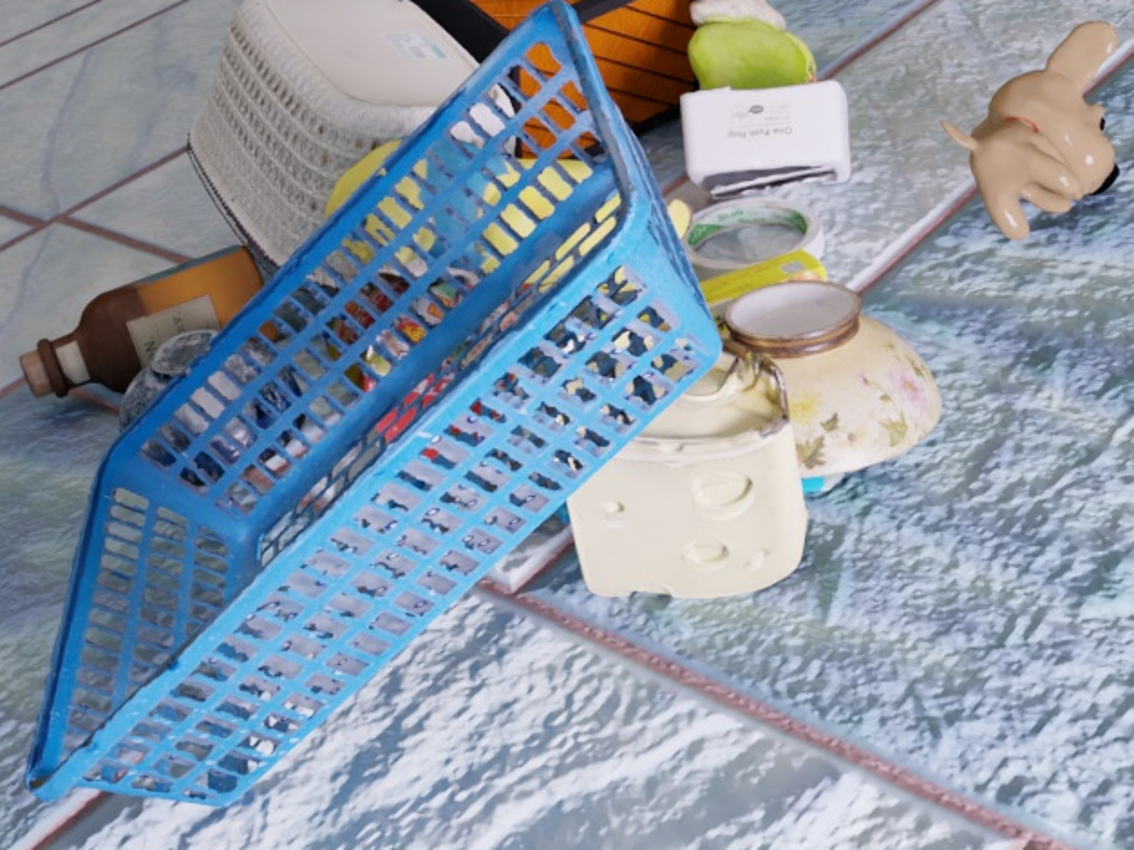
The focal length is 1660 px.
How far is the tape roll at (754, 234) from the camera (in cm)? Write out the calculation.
Edge pixels: (686, 250), (820, 223)
True span: about 8.8 cm
Apparent span = sqrt((820 - 686)^2 + (250 - 223)^2) = 137 px
Depth = focal length * true span / apparent span = 1660 * 8.8 / 137 = 106.6 cm
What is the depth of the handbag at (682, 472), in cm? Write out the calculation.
Edge pixels: (722, 352), (721, 598)
True span: about 11.4 cm
Apparent span = sqrt((722 - 721)^2 + (598 - 352)^2) = 246 px
Depth = focal length * true span / apparent span = 1660 * 11.4 / 246 = 76.9 cm
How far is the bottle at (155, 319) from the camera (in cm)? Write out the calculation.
Edge pixels: (32, 393), (248, 250)
True span: about 16.5 cm
Apparent span = sqrt((248 - 32)^2 + (393 - 250)^2) = 259 px
Depth = focal length * true span / apparent span = 1660 * 16.5 / 259 = 105.8 cm
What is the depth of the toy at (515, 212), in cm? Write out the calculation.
Edge pixels: (330, 192), (687, 233)
True span: about 20.9 cm
Apparent span = sqrt((687 - 330)^2 + (233 - 192)^2) = 359 px
Depth = focal length * true span / apparent span = 1660 * 20.9 / 359 = 96.6 cm
